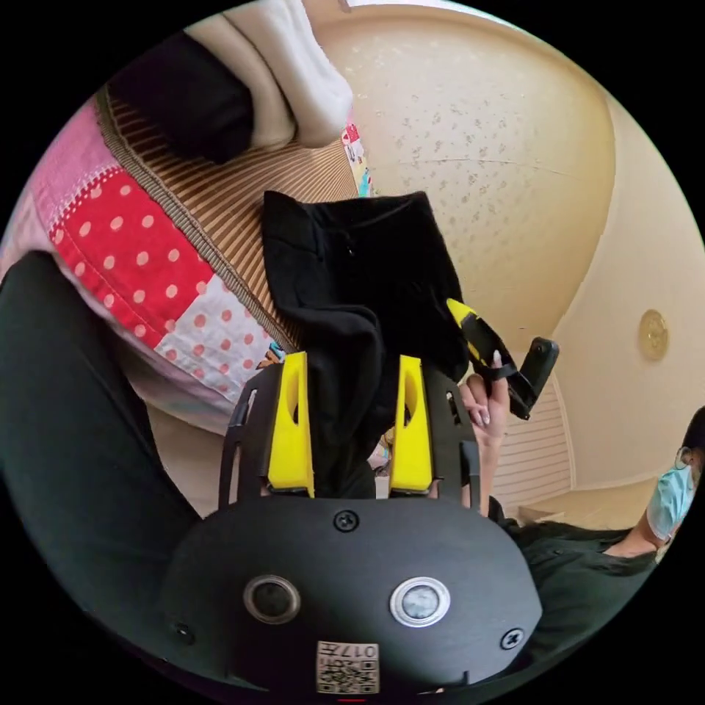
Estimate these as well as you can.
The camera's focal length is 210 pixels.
(1) Quick one: depth of the point at (284, 258) (metres)?
Solution: 0.247
(2) Given the point at (288, 215) and the point at (470, 299), return the one closer to the camera.
Solution: point at (288, 215)
(3) What's the range from the camera to the point at (279, 282) (metres)?
Solution: 0.249
